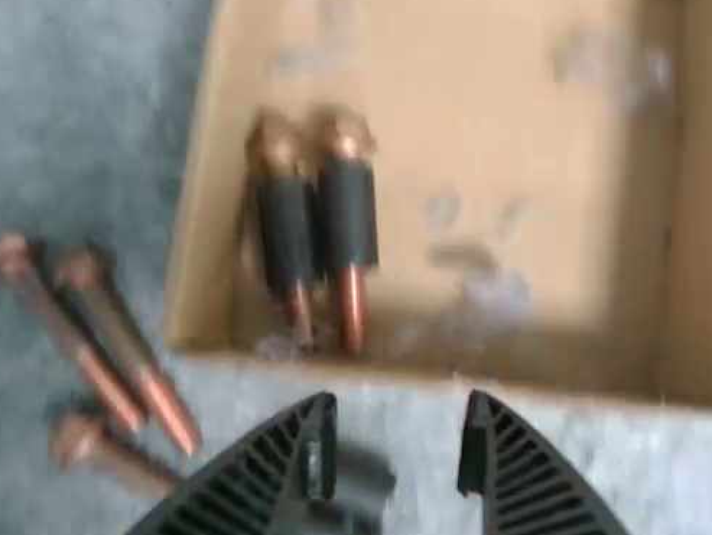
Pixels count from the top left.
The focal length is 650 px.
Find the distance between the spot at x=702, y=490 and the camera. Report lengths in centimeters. 20.2 centimeters
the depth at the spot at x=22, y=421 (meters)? 0.211 meters
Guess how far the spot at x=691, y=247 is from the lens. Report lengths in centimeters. 19.3 centimeters
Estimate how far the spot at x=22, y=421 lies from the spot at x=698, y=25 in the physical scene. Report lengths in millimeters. 252 millimeters
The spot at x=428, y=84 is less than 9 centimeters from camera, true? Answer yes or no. no
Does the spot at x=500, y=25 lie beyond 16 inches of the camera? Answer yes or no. no
